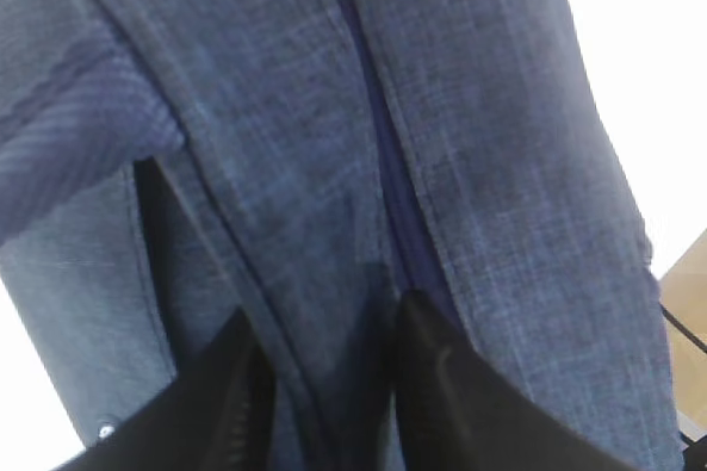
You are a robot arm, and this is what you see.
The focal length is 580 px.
jaw alignment to the lunch bag @ x=303, y=128 = left: 0.6 cm, up: 4.9 cm
